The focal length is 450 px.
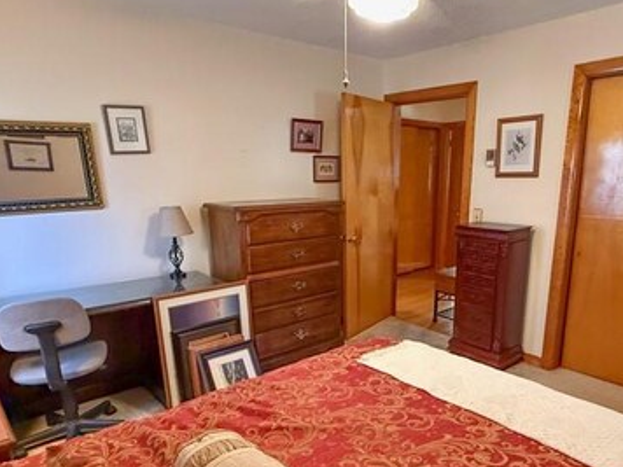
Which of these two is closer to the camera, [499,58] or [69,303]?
[69,303]

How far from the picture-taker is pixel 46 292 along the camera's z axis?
2.79 metres

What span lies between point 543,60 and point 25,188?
3.28m

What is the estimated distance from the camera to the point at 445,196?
6115 mm

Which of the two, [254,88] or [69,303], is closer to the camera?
[69,303]

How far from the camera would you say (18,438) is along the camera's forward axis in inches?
99.6

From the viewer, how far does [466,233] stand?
3.19 metres

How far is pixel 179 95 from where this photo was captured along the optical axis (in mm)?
3197

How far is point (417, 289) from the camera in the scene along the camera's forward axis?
17.5 feet

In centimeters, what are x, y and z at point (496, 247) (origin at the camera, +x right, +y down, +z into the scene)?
(131, 11, 300)

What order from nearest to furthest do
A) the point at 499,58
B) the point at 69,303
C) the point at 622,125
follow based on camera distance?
the point at 69,303 → the point at 622,125 → the point at 499,58

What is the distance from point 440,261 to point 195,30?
4300mm

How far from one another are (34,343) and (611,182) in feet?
11.0

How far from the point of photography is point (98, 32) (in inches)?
115

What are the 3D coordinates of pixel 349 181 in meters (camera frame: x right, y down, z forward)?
(0.33, -0.39, 3.64)

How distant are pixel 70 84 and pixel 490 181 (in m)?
2.83

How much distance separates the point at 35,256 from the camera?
2.77 metres

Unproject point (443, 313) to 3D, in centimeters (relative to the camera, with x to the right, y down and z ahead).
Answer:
(136, 83, 429)

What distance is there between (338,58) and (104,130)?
193 cm

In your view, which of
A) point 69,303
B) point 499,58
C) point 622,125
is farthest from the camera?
point 499,58

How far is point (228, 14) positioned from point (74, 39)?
90 centimetres

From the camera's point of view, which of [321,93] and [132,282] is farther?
[321,93]

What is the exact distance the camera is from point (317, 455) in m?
1.21
